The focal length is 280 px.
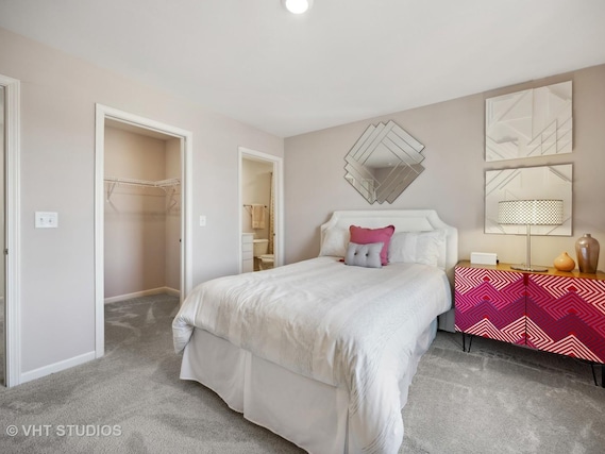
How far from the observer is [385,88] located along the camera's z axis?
270 cm

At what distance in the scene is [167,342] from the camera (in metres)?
2.64

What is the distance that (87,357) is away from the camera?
233 cm

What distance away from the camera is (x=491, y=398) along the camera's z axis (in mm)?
1769

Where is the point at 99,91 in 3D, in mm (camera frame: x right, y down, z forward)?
(-1717, -1145, 2406)

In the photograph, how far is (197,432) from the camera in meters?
1.52

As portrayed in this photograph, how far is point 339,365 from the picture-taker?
1200 mm

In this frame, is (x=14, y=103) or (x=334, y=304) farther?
(x=14, y=103)

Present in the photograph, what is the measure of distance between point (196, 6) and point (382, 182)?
98.2 inches

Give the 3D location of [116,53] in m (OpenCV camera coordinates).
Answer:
(-1.44, -1.35, 2.21)

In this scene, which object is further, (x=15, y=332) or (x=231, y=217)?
(x=231, y=217)

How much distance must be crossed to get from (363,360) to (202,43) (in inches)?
91.3

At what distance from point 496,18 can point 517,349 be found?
260cm

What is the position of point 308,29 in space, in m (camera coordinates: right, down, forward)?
(0.05, -1.34, 1.88)

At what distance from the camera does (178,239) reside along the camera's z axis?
14.1 ft

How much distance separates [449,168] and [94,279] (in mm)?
3529

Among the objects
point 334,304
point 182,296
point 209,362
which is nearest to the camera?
point 334,304

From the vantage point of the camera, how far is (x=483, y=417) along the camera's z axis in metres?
1.60

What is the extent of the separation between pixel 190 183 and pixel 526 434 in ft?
10.9

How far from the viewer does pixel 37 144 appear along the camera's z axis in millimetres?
2092

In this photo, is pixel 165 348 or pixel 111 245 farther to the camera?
pixel 111 245

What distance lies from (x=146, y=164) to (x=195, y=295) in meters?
3.20

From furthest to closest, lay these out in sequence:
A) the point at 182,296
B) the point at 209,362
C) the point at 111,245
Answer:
the point at 111,245
the point at 182,296
the point at 209,362
